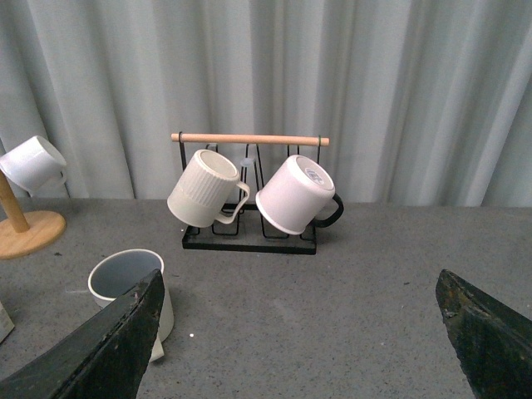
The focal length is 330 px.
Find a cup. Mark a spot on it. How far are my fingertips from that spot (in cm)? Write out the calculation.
Where the fingertips would meet: at (292, 277), depth ≈ 10.0 cm
Cup: at (209, 178), depth ≈ 47.1 cm
Ahead = object depth − fingertip depth = 47.1 − 10.0 = 37.1 cm
Right of the fingertips ≈ -8.8 cm
Down from the fingertips ≈ -5.8 cm
Straight-line distance = √(ahead² + right² + down²) = √(37.1² + (-8.8)² + (-5.8)²) = 38.6 cm
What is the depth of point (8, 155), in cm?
52.0
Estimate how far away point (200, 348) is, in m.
0.40
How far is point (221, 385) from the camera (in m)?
0.36
